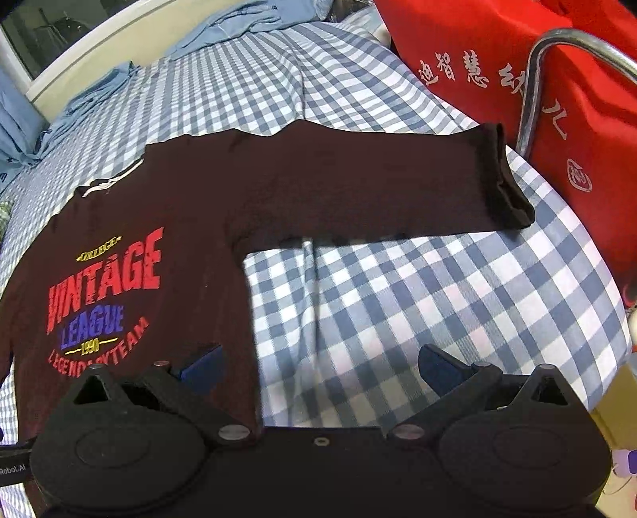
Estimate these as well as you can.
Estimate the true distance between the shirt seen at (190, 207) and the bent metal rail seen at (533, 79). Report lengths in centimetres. That's roughly 42.7 cm.
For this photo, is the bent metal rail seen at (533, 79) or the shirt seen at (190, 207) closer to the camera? Pretty sure it's the bent metal rail.
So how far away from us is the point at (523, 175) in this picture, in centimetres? The depth is 28.5 cm.
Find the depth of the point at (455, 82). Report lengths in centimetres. Its depth is about 30.7 cm.
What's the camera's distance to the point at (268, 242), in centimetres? Depth: 30.0 cm.
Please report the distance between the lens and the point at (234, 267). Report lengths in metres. I'd estimate 0.289 m.
